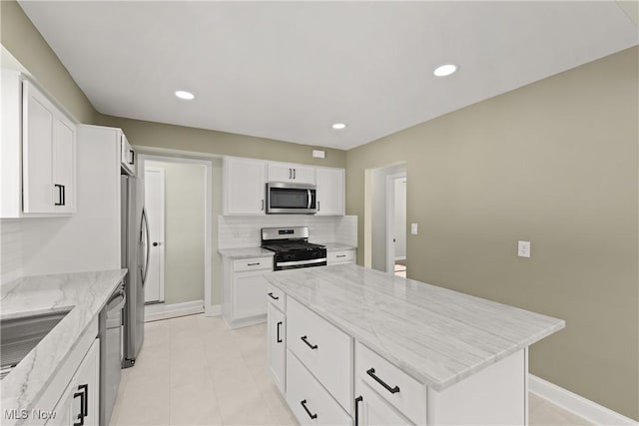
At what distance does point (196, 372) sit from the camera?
2451 mm

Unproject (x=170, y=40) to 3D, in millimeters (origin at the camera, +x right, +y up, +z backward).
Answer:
(-928, 1074, -1755)

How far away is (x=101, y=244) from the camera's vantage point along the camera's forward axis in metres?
2.18

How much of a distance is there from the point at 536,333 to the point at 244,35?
6.93 ft

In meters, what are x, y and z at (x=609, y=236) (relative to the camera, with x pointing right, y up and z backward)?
(1.91, -0.16, -1.86)

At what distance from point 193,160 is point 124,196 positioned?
4.77 feet

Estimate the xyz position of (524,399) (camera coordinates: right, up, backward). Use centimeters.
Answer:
(84, -77, -116)

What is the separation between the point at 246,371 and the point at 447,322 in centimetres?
194

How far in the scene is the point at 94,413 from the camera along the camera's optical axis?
1.46 meters

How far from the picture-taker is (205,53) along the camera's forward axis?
1.90m

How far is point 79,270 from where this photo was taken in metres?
2.12

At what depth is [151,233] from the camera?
3959 millimetres

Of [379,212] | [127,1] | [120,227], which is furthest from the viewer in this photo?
[379,212]

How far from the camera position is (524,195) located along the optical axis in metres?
2.30

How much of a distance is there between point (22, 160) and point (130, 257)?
1.21 meters

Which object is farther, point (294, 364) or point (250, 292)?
point (250, 292)

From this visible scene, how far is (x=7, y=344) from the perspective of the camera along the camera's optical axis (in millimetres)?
1354

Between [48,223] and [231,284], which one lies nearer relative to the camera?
[48,223]

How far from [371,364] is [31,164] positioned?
6.50 ft

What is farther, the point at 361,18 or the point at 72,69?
the point at 72,69

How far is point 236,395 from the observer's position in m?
2.14

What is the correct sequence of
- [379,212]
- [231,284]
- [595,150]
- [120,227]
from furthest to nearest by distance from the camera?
[379,212], [231,284], [120,227], [595,150]

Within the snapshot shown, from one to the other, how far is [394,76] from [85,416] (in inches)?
108
